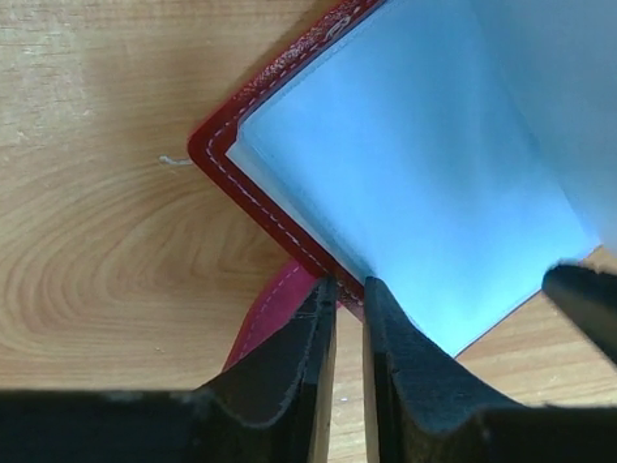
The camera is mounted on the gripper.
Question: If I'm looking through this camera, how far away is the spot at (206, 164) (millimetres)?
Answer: It's roughly 131 mm from the lens.

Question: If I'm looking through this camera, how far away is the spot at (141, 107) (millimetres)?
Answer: It's roughly 123 mm from the lens.

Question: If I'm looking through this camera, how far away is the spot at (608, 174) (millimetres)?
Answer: It's roughly 142 mm from the lens.

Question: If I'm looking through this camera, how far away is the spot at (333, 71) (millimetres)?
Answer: It's roughly 124 mm from the lens.

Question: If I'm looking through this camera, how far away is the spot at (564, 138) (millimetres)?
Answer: It's roughly 139 mm from the lens.

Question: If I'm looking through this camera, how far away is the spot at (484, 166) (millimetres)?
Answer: It's roughly 140 mm from the lens.

